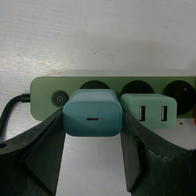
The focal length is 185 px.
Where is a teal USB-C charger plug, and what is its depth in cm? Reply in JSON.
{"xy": [92, 113], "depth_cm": 13.1}
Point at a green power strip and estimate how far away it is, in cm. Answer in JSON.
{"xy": [46, 88], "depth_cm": 18.6}
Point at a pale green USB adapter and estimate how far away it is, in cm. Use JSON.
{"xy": [148, 111], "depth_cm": 14.8}
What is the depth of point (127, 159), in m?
0.108
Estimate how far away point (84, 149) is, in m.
0.219
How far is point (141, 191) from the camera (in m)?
0.074
